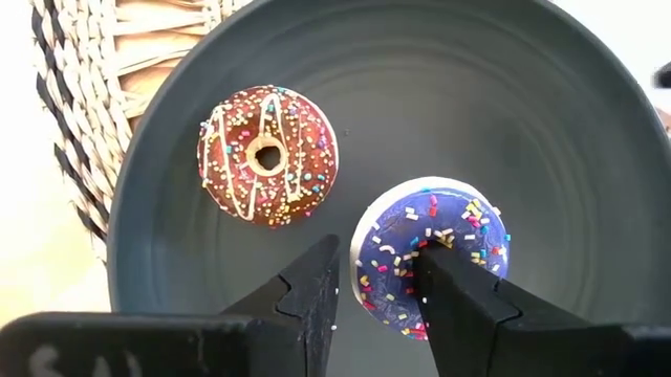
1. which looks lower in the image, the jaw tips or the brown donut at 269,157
The jaw tips.
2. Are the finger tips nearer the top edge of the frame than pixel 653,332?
Yes.
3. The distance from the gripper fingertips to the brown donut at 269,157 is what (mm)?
48 millimeters.
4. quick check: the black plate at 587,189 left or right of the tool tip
Right.
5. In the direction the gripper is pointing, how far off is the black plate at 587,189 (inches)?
1.2 inches.
